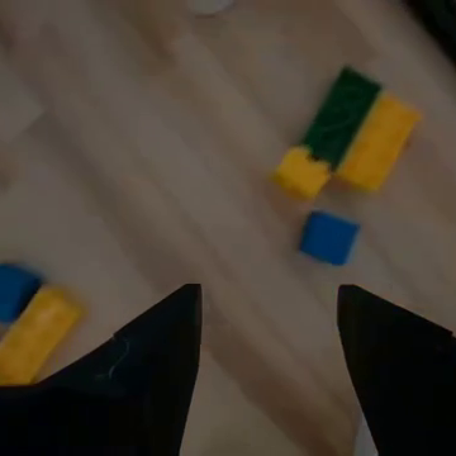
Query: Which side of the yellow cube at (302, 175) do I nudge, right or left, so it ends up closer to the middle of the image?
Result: Right.
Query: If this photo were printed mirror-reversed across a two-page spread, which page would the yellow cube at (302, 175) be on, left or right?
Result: Left.
